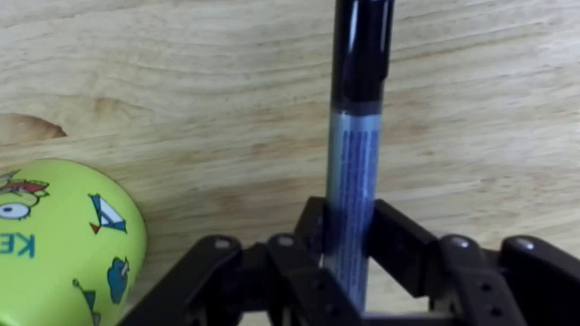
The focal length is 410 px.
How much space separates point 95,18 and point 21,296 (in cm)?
11.3

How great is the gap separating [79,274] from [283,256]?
0.265 ft

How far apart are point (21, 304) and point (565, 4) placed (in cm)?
23.0

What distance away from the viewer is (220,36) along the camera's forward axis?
0.583ft

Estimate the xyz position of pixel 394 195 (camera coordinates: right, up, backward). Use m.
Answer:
(0.053, -0.017, -0.211)

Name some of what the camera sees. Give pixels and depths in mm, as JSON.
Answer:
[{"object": "mug", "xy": [78, 224], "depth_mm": 162}, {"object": "black marker", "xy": [358, 71], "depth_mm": 136}]

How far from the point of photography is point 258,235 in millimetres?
217

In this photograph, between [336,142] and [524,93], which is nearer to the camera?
[336,142]

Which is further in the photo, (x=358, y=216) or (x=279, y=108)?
(x=279, y=108)

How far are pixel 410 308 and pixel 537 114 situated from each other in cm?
13.4

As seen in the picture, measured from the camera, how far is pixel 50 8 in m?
0.170

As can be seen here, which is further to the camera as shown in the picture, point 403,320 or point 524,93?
point 524,93

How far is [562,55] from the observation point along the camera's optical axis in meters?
0.188

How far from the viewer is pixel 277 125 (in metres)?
0.194

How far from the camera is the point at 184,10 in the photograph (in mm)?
173

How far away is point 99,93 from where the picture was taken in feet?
0.605

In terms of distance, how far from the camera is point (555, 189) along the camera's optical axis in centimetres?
21.4

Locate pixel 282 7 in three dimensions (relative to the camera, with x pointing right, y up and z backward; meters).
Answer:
(-0.003, 0.065, -0.174)
